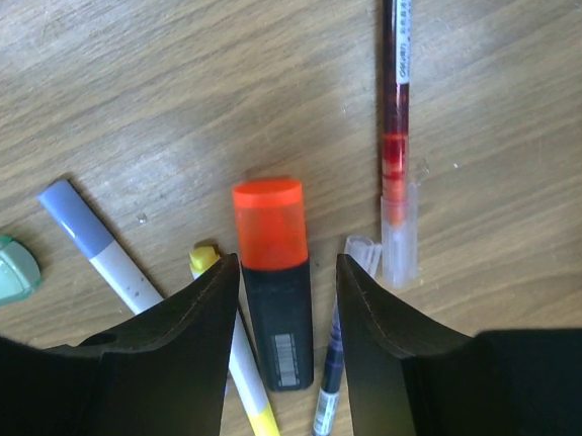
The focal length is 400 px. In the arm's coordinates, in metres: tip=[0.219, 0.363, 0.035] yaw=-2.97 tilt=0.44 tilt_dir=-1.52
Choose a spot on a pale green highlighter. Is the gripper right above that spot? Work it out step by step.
Pale green highlighter: at (8, 276)
Spot straight below the gripper: (286, 263)
Gap right in the picture ≈ -0.110 m
Gap up in the picture ≈ -0.006 m
Picture right, in the arm's axes = (cos(yaw), sin(yaw)) = (cos(-2.97), sin(-2.97)) = (-0.985, -0.171)
Picture up, in the arm's axes = (-sin(yaw), cos(yaw)) = (0.171, -0.985)
Move = gap right × picture right + gap up × picture up = -0.110 × (-0.985, -0.171) + (-0.006) × (0.171, -0.985) = (0.107, 0.025) m
Goal = tip + move = (0.219, 0.363) + (0.107, 0.025) = (0.326, 0.388) m
Distance to move = √(0.107² + 0.025²) = 0.110 m
Lined up (within 0.02 m)? 0.110 ≥ 0.02, so no
